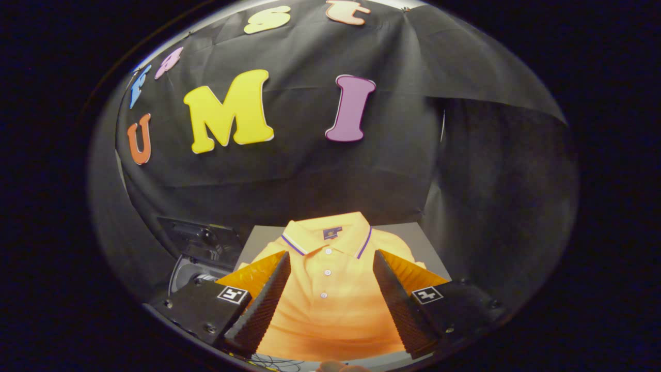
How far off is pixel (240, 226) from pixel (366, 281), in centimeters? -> 76.3 cm
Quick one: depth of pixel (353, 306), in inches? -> 6.5 in
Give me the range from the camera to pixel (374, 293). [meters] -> 0.179 m
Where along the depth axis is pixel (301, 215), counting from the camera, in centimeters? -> 74.2 cm
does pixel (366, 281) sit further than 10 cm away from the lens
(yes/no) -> yes
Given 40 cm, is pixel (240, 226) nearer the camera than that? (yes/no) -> no
